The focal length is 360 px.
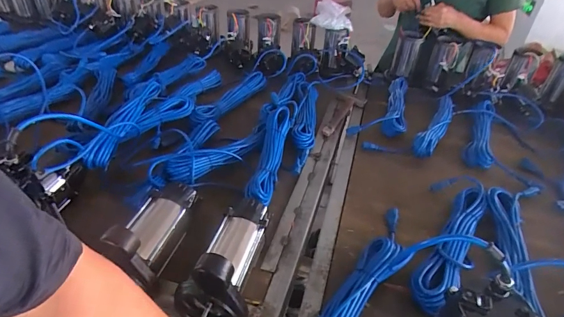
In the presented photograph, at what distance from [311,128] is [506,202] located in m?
0.516

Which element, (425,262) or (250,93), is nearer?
(425,262)

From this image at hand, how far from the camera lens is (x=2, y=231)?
0.261 metres

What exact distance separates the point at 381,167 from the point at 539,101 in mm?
605

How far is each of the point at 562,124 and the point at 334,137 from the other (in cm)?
69.4

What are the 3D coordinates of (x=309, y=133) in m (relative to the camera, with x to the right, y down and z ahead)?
(0.075, -0.068, 0.987)

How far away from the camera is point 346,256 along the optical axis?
2.366 feet

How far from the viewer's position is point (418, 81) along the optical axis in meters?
1.301

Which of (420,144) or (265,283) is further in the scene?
(420,144)

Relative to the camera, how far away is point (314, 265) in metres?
0.711

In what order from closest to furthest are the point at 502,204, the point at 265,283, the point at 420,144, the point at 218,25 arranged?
the point at 265,283 < the point at 502,204 < the point at 420,144 < the point at 218,25

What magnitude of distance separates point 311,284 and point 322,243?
0.108 meters

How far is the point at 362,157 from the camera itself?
3.269 ft

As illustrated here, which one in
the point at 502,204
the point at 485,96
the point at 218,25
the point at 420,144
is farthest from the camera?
the point at 218,25

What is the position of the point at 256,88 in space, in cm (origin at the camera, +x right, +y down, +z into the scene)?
(-8.6, -24.0, 121.8)

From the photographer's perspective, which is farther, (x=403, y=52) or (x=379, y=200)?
(x=403, y=52)

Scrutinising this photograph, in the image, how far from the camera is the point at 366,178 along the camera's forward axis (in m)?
0.921

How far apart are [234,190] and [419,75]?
0.844 metres

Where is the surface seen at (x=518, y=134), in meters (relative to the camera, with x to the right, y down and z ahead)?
(0.734, -0.074, 1.105)

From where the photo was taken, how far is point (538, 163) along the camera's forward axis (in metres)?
0.942

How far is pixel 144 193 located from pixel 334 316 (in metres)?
0.458

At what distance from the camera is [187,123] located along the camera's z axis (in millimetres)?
1028

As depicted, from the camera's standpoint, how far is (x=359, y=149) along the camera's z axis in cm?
101.3
